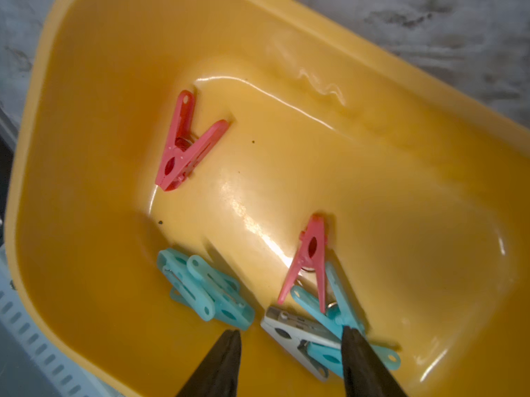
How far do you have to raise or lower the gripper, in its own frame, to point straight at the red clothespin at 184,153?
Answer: It's 53 mm up in the gripper's frame.
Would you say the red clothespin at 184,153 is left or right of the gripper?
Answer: Left, that's it.
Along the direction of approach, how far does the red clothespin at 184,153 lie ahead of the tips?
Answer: Something like 73 mm.
